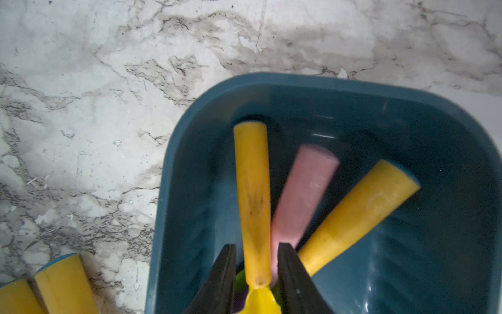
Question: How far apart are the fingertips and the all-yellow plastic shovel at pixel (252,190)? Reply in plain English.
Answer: The gap from the gripper tips to the all-yellow plastic shovel at pixel (252,190) is around 3.9 centimetres.

